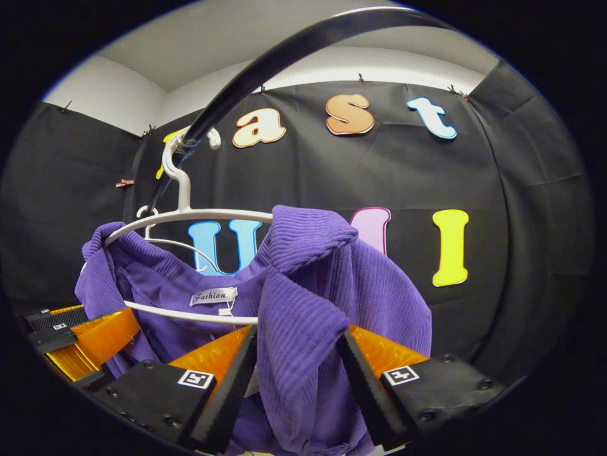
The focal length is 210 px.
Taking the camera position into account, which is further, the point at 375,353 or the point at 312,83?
the point at 312,83

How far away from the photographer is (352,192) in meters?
0.637

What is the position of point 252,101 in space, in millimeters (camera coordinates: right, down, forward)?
(-235, -694, 775)

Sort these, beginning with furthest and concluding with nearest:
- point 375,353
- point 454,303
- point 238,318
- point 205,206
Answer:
1. point 205,206
2. point 454,303
3. point 238,318
4. point 375,353

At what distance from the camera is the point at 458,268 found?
525mm

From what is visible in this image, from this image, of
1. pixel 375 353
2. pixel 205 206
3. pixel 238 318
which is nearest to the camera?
pixel 375 353

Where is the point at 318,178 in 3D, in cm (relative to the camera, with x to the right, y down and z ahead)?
(5.4, -19.1, 66.6)

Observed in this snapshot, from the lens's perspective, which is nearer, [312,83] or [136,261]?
[136,261]

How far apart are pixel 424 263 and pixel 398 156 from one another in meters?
0.423

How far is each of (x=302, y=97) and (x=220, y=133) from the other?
1.358 feet

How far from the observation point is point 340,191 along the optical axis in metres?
0.645

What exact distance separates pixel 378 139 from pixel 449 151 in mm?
311

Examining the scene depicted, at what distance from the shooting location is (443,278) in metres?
0.533

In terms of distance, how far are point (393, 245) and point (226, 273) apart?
0.585m

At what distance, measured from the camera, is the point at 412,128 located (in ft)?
2.071

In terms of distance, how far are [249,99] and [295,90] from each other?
0.232 m

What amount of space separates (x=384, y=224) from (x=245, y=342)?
1.901ft

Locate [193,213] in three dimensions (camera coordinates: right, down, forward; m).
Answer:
(-0.087, -0.013, 0.143)

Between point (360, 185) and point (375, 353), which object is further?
point (360, 185)

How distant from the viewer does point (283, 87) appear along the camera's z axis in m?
0.760

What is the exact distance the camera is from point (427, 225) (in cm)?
57.1

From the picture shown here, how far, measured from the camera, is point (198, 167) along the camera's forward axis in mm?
755

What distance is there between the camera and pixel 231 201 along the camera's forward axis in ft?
2.321
